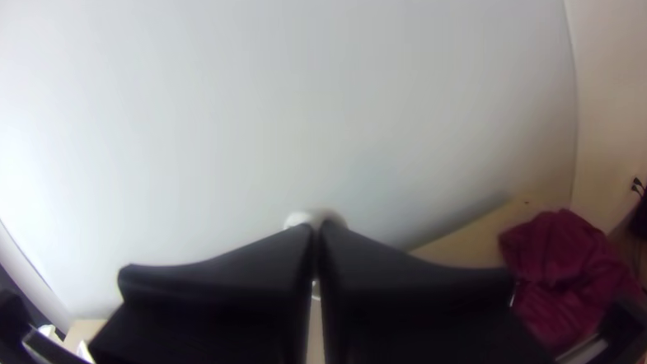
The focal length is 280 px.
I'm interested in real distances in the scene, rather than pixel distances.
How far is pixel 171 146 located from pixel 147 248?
10.75 inches

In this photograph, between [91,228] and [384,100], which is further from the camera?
[91,228]

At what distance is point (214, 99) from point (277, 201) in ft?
0.666

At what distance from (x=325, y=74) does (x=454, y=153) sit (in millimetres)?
273

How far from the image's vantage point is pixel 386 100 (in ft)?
1.376

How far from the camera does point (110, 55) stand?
33.9cm

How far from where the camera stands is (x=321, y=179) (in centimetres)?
47.6

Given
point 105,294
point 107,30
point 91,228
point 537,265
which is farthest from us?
point 105,294

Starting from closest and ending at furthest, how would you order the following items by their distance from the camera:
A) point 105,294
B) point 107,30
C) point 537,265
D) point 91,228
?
point 537,265 → point 107,30 → point 91,228 → point 105,294

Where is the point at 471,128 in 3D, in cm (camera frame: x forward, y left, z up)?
(45.5, -26.8, 9.2)

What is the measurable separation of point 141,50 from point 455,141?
1.824ft

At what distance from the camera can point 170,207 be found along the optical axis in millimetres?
484

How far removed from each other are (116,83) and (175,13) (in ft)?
0.534

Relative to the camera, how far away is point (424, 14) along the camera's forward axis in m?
0.357

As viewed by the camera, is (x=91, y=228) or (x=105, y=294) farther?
(x=105, y=294)

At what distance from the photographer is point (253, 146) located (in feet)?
1.440

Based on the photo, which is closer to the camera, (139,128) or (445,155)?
(139,128)

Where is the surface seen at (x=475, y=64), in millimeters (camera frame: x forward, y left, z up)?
(400, -261, 193)

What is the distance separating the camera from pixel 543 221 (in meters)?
0.297

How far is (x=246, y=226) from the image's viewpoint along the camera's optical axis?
51.2 cm

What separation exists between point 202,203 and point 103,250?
367 millimetres

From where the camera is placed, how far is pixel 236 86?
1.280ft

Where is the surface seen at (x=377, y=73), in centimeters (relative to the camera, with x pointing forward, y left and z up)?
(39.9, -8.3, 16.2)
